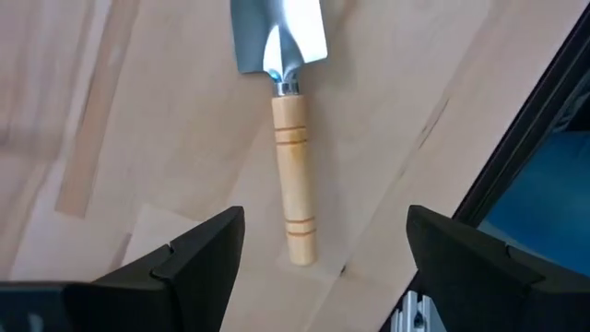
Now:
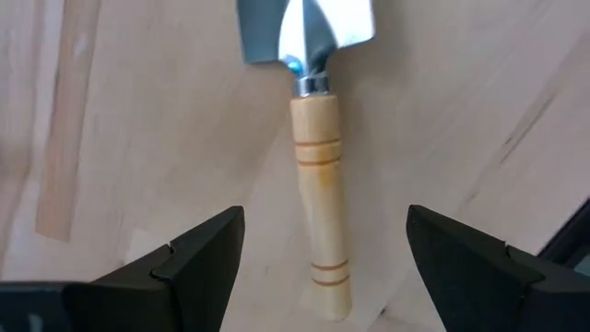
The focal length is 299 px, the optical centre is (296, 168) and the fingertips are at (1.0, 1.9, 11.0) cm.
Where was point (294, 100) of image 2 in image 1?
[274, 98]
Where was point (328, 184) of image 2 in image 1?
[299, 158]
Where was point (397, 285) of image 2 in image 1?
[355, 242]
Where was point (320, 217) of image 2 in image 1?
[292, 182]
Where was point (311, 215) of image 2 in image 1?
[286, 181]
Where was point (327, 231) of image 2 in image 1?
[297, 193]
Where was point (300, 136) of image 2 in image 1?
[279, 124]
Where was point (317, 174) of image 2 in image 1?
[290, 151]
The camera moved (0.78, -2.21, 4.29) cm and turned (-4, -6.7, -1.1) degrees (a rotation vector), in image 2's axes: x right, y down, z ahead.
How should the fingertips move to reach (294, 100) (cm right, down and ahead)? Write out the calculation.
In image 1: (274, 98)
Lens distortion: small
With the camera's turn undone = (274, 98) rotated by (4, 6.7, 1.1) degrees = (311, 76)
Shift in y = 76 - 100 = -24 px
Pixels from centre = 76 - 168 = -92 px
Depth = (focal length * move down - pixels from centre * move ahead) / shift = (299 * (-2.21) - (-92) * 4.29) / (-24) = (-660.79 - (-394.68)) / (-24) = -266.11 / (-24) = 11.1 cm
Right of the camera = (x - centre x) * depth / focal length = (294 - 296) * 11.1 / 299 = -0.1 cm
Down from the camera = (y - centre y) * depth / focal length = (100 - 168) * 11.1 / 299 = -2.5 cm
Offset = (right, down, depth) - fingertips = (-0.1, -2.5, 11.1) - (1.0, 1.9, 11.0) = (-1.1, -4.4, 0.1) cm
Between the fingers? no
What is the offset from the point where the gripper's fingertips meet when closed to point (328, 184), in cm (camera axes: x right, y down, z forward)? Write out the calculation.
In image 1: (299, 158)
Lens distortion: small
With the camera's turn undone = (299, 158) rotated by (4, 6.7, 1.1) degrees = (335, 137)
Shift in y = 137 - 184 = -47 px
Pixels from centre = 137 - 168 = -31 px
Depth = (focal length * move down - pixels from centre * move ahead) / shift = (299 * (-2.21) - (-31) * 4.29) / (-47) = (-660.79 - (-132.99)) / (-47) = -527.8 / (-47) = 11.2 cm
Right of the camera = (x - centre x) * depth / focal length = (328 - 296) * 11.2 / 299 = 1.2 cm
Down from the camera = (y - centre y) * depth / focal length = (184 - 168) * 11.2 / 299 = 0.6 cm
Offset = (right, down, depth) - fingertips = (1.2, 0.6, 11.2) - (1.0, 1.9, 11.0) = (0.2, -1.3, 0.2) cm
Between the fingers? maybe
